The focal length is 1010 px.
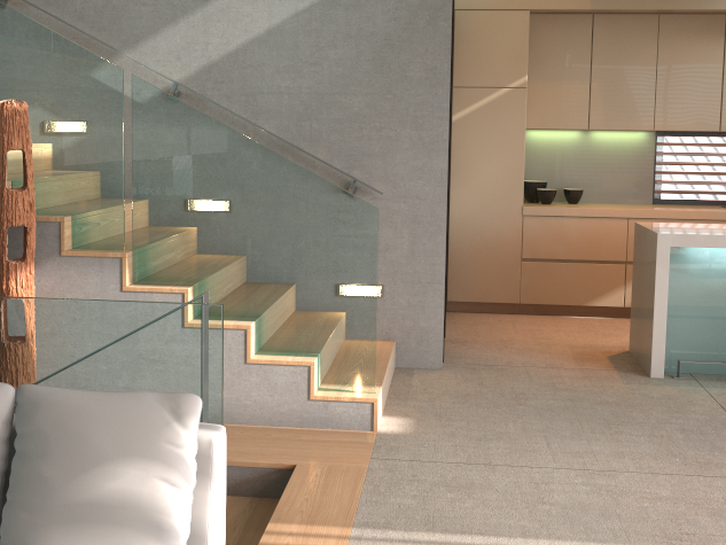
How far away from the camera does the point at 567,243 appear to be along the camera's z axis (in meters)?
8.32

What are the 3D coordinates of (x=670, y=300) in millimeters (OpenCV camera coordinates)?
(1933, 171, 6444)

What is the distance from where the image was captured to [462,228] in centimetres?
837

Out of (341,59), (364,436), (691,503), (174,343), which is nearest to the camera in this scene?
(174,343)

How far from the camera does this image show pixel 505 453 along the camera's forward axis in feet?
15.8

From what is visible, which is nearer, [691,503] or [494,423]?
[691,503]

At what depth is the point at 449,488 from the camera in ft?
14.2

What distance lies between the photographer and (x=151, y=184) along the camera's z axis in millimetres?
5127

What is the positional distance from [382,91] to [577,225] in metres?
2.70

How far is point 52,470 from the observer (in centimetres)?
235

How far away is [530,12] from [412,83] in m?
2.48

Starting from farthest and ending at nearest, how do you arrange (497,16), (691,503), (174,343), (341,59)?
(497,16) → (341,59) → (691,503) → (174,343)

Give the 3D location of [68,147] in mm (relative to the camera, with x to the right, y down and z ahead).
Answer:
(-1512, -641, 5139)

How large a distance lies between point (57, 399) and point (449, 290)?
6.21m

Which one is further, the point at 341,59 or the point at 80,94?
the point at 341,59

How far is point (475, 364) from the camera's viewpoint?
261 inches

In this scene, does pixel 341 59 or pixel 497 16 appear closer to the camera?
pixel 341 59

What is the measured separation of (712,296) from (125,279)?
364 cm

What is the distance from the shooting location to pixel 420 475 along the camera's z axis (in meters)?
4.48

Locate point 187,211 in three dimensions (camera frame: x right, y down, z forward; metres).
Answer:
(-0.89, -0.31, 5.13)

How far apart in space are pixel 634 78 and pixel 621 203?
3.69 ft

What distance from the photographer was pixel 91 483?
7.63 ft

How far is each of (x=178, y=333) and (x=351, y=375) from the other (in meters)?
2.23
